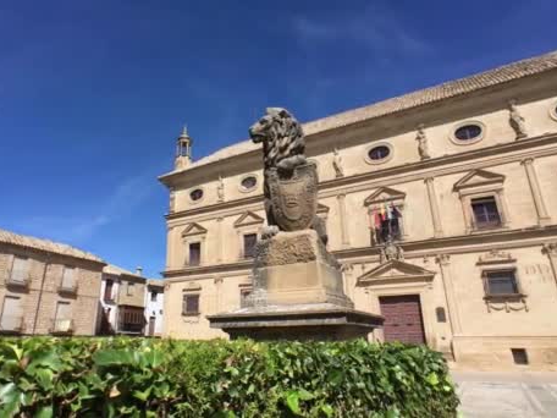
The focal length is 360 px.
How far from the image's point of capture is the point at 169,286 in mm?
23409

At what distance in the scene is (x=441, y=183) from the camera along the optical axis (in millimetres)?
18331

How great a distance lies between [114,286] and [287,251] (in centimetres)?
3526

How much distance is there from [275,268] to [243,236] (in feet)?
57.9

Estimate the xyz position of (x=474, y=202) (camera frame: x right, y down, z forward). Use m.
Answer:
(9.06, -0.31, 17.63)

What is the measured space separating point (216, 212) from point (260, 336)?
1979 centimetres

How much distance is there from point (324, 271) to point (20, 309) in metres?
28.2

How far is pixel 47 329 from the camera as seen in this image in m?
25.5

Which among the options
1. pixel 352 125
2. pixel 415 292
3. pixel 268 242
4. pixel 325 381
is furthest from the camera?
pixel 352 125

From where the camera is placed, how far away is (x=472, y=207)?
1759 cm

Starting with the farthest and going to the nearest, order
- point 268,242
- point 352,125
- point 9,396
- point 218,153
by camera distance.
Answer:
1. point 218,153
2. point 352,125
3. point 268,242
4. point 9,396

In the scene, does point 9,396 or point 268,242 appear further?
point 268,242

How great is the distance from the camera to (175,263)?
23964mm

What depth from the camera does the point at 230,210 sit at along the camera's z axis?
23.1m

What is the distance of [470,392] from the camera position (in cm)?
807

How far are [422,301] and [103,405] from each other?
17.4 metres

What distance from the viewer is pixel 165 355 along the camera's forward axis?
1.84 m

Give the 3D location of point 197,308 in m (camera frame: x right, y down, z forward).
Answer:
(-5.12, 6.23, 22.19)

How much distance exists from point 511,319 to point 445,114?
10.1 meters

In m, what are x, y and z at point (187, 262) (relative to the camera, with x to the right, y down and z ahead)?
(-6.09, 3.53, 23.53)

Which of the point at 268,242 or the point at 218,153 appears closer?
the point at 268,242

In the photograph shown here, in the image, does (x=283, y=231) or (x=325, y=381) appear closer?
(x=325, y=381)

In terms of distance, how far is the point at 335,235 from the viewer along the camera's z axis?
1993 cm
